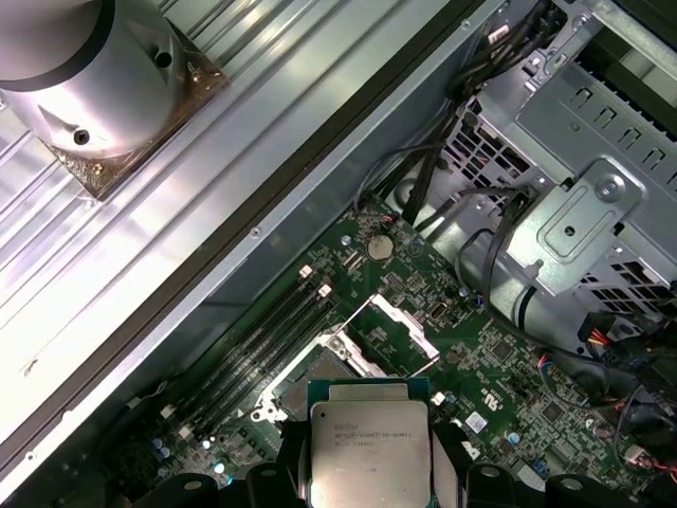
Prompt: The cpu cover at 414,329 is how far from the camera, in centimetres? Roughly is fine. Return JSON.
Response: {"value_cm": 32}

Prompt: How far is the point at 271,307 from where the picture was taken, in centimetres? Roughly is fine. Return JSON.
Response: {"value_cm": 33}

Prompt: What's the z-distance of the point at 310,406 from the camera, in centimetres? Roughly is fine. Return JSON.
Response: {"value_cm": 15}

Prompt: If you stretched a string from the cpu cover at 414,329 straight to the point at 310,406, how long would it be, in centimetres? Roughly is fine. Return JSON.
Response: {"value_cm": 19}

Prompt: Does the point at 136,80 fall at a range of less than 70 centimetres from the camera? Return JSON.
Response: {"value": true}

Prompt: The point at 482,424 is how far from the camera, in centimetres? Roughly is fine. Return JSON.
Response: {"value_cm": 32}

